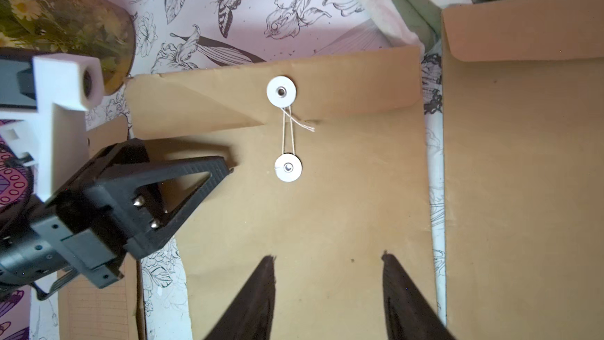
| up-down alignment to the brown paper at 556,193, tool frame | Down by 25 mm. |
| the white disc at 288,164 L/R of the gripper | Left. |
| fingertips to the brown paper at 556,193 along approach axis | 76 mm. |
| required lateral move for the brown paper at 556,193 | Right. |
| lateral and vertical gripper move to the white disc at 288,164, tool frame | Left by 37 mm / down by 26 mm. |
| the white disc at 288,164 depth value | 209 mm. |
